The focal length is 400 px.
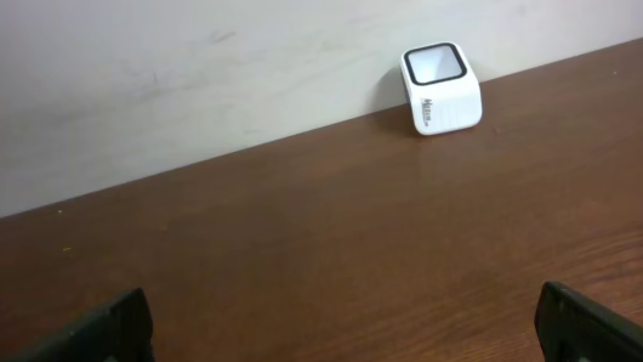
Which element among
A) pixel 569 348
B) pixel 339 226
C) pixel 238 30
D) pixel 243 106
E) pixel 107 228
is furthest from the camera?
pixel 243 106

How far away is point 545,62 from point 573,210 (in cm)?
40.1

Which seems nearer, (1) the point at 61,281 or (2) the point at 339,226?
(2) the point at 339,226

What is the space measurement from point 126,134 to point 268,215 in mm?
298

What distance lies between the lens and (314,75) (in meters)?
0.599

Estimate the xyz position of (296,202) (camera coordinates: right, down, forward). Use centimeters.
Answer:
(-2.9, 2.5, 46.6)

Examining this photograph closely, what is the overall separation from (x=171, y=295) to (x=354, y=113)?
38.3 centimetres

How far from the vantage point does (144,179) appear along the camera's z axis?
2.070 ft

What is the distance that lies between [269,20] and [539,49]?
0.437 metres

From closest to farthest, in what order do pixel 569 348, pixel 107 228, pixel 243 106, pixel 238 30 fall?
pixel 569 348 → pixel 107 228 → pixel 238 30 → pixel 243 106

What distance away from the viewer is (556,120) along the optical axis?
18.70 inches

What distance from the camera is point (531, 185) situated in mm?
383

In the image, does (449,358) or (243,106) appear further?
(243,106)

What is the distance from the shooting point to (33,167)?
0.612 meters

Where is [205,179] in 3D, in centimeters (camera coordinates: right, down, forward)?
(-16.6, -0.3, 57.7)

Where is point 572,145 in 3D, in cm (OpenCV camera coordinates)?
(28.1, -4.0, 42.1)

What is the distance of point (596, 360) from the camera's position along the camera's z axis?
0.233 ft

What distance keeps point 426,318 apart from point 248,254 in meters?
0.194

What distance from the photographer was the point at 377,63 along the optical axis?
601 mm

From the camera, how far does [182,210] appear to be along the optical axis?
0.517 meters

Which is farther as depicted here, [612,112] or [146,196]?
[146,196]

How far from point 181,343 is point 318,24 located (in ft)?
1.453

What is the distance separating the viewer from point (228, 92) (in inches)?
23.47
